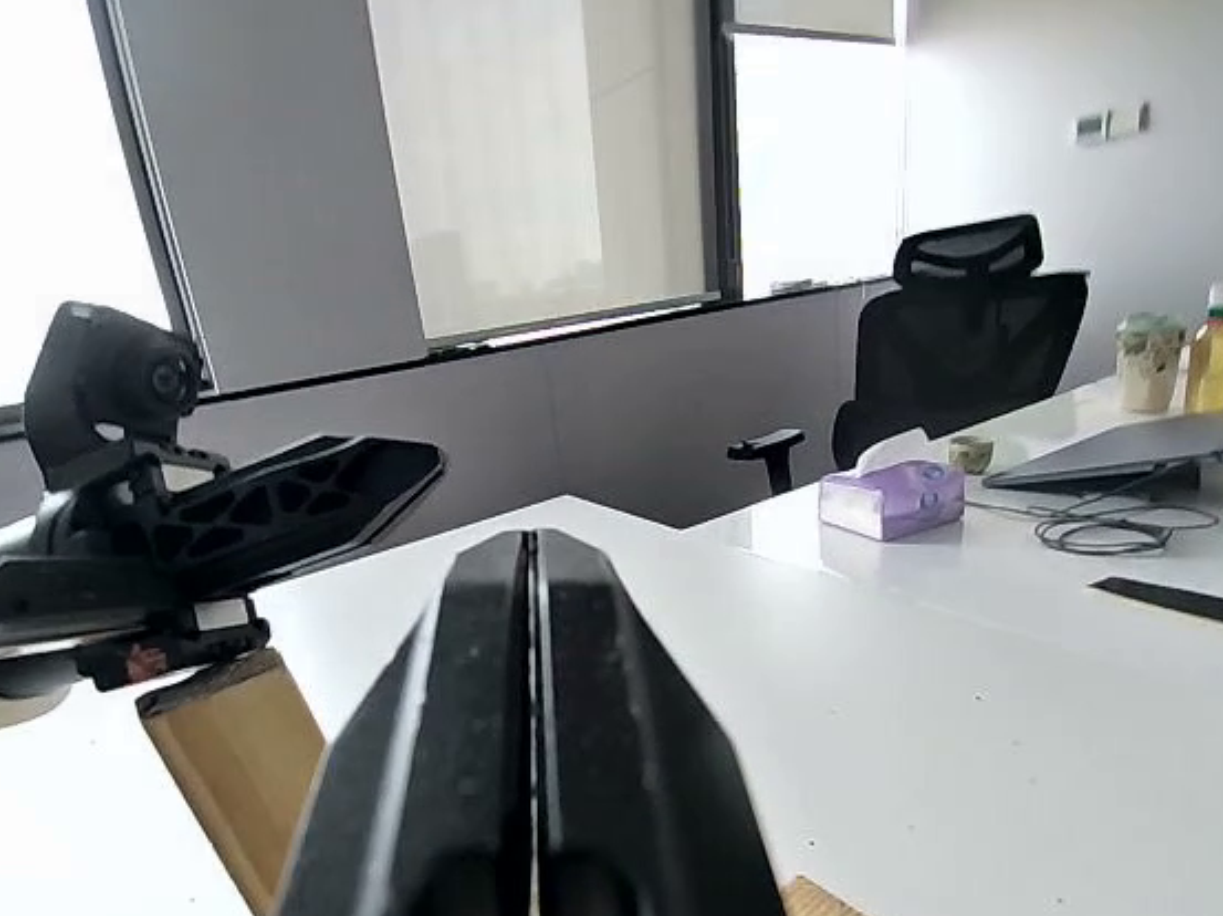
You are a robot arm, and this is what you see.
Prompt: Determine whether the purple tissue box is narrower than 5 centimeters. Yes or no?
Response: no

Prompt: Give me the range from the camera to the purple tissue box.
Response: I'd say 71.9 centimeters.

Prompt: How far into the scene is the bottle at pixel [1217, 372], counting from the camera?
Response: The camera is 90.9 centimeters from the bottle at pixel [1217, 372].

